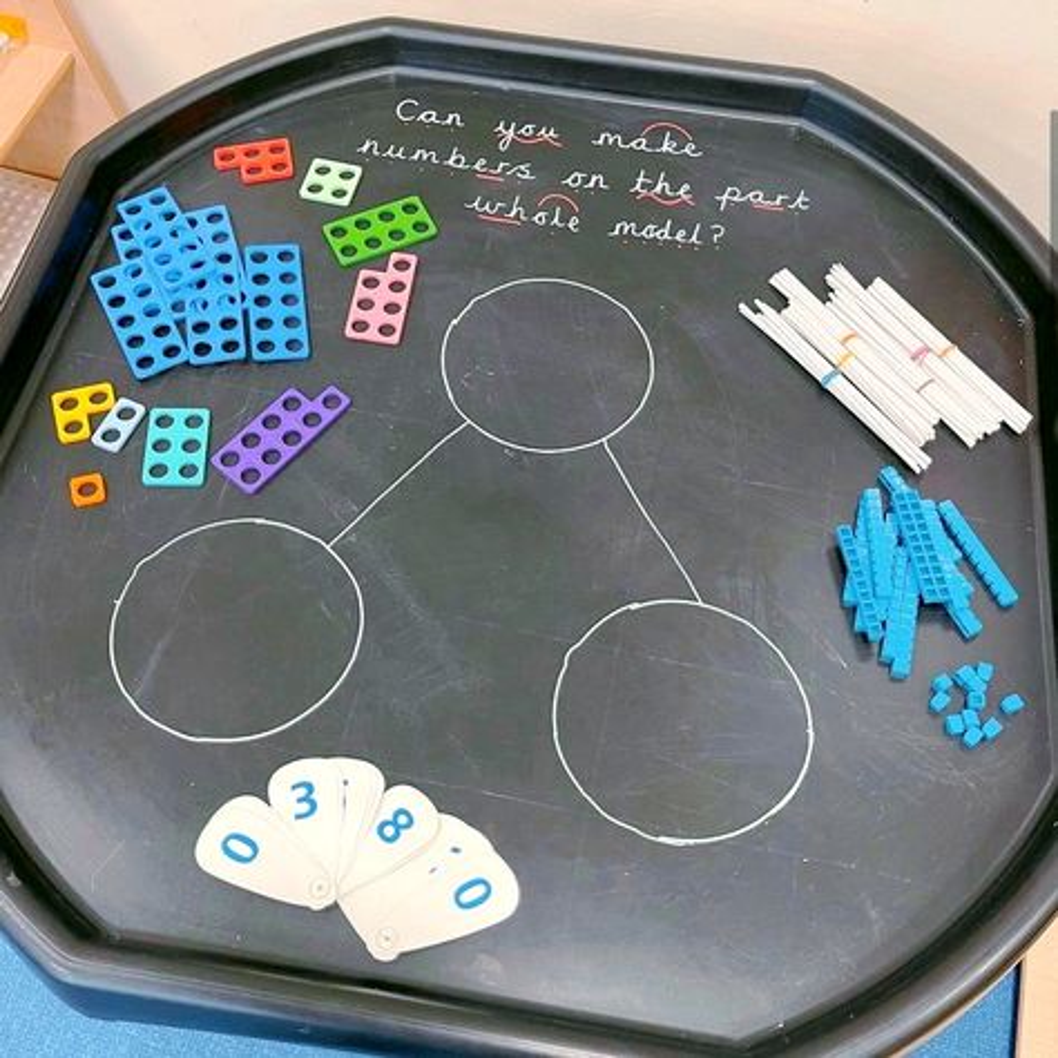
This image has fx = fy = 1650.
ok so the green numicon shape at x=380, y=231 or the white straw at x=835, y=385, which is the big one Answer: The white straw.
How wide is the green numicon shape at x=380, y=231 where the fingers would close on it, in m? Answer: 0.04 metres.
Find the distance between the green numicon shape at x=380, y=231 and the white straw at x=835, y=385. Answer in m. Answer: 0.36 metres.
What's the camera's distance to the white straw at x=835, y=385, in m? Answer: 1.19 metres.
